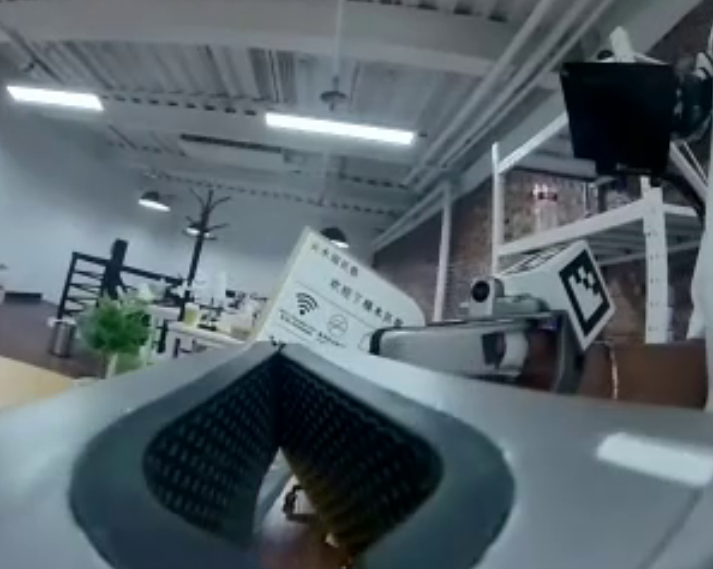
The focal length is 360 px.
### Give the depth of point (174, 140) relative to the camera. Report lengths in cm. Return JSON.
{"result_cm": 408.9}

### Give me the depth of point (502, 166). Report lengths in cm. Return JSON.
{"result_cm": 178.7}

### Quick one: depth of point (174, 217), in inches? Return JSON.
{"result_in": 174.7}

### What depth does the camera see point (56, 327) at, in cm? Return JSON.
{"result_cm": 284.9}

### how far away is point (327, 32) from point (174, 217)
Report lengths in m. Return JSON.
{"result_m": 3.538}

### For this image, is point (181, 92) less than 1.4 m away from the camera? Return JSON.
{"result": false}

